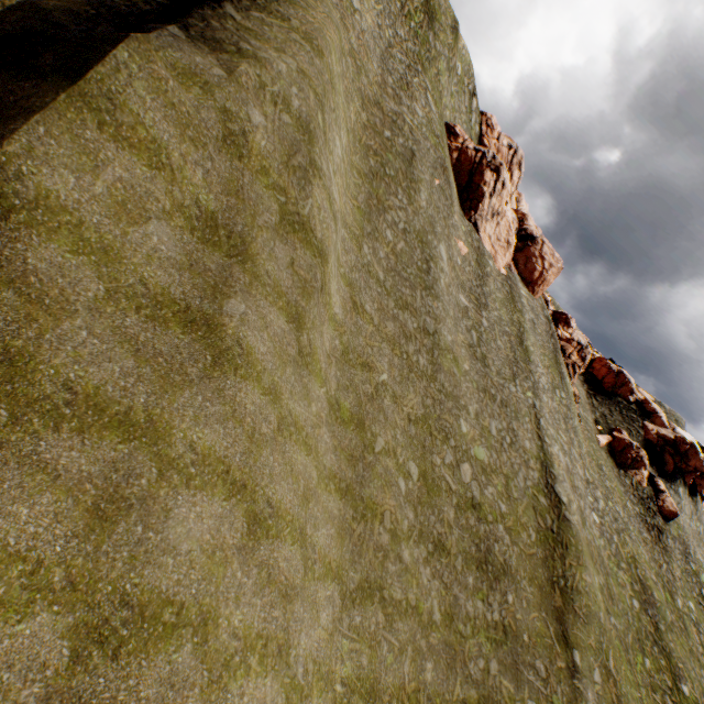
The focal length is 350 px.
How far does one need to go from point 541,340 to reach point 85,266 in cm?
4572

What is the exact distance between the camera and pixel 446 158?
3719 centimetres

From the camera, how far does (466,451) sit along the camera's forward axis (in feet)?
82.4

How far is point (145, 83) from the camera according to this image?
10.2 m

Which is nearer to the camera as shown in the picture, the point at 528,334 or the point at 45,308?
the point at 45,308

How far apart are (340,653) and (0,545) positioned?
39.6 ft

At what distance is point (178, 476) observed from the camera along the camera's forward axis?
8.62 meters

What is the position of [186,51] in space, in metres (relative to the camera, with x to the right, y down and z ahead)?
(-5.62, -10.22, 11.95)

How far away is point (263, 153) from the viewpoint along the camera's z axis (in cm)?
1341

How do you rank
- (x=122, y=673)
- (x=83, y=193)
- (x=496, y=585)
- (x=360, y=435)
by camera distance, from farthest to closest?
(x=496, y=585)
(x=360, y=435)
(x=83, y=193)
(x=122, y=673)

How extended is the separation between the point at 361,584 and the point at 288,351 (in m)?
10.6

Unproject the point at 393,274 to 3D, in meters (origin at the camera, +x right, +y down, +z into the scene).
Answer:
(2.87, -5.39, 24.47)

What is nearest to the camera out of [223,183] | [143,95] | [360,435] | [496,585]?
[143,95]

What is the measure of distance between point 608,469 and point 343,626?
161 ft

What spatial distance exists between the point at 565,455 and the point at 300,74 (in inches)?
1551

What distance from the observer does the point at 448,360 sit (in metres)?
26.9

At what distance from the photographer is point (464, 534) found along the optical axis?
22.1 m

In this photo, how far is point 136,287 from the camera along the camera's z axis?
30.5ft

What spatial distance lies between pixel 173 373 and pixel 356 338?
11477 mm

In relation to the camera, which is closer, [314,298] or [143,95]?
[143,95]

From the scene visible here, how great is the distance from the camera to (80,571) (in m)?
6.84

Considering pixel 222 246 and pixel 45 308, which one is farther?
pixel 222 246

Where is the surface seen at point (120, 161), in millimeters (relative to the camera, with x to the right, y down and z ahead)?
(-6254, -5155, 9508)
